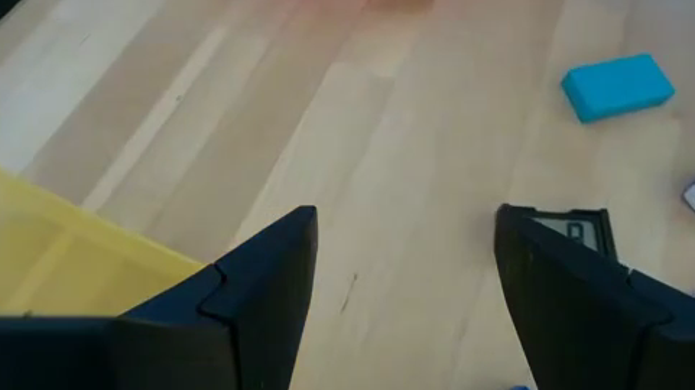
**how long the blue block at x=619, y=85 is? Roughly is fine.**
0.07 meters

